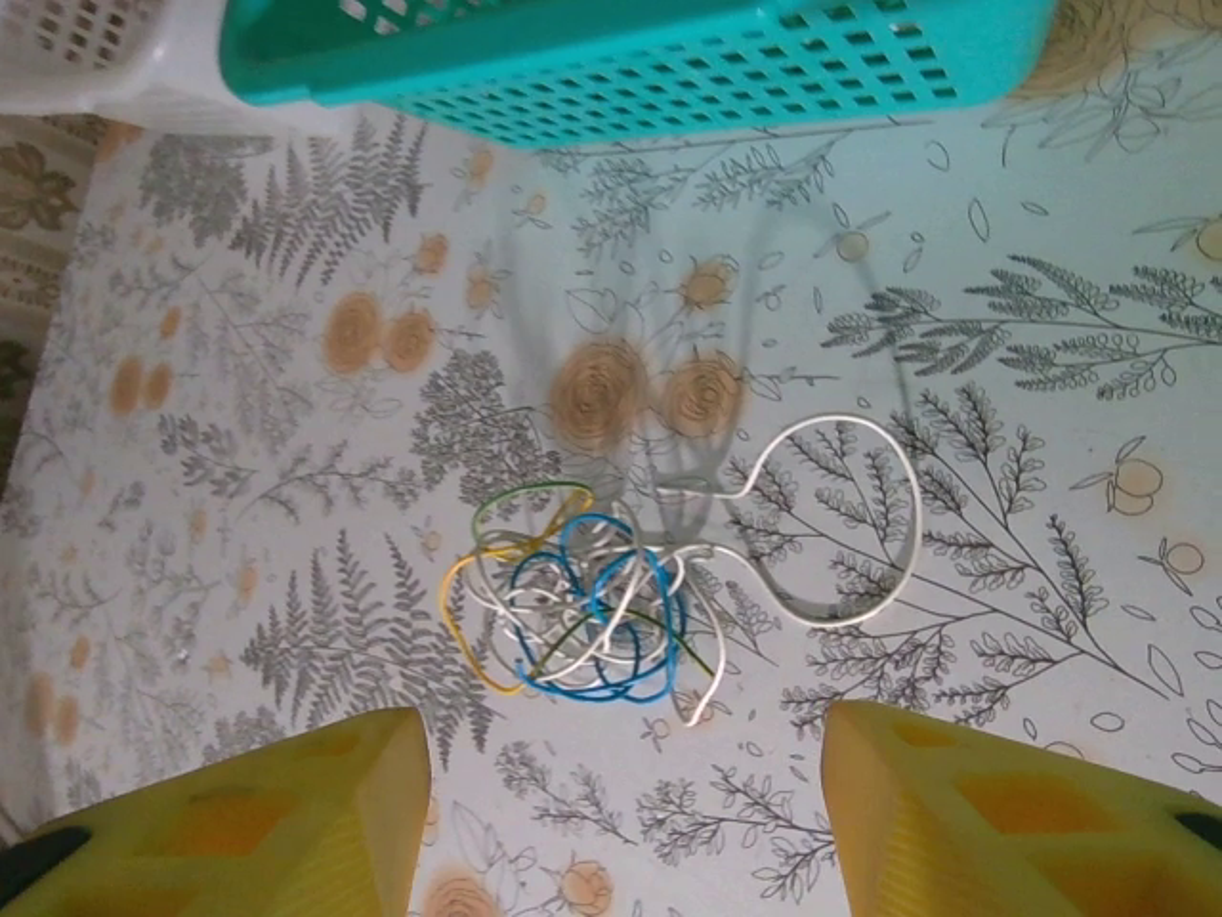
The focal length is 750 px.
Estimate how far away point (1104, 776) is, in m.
0.070
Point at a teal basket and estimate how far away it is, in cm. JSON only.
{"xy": [510, 71], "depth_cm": 16.9}
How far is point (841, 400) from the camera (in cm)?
21.8
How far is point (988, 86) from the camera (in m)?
0.192
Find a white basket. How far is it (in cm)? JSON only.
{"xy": [134, 62], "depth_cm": 27.2}
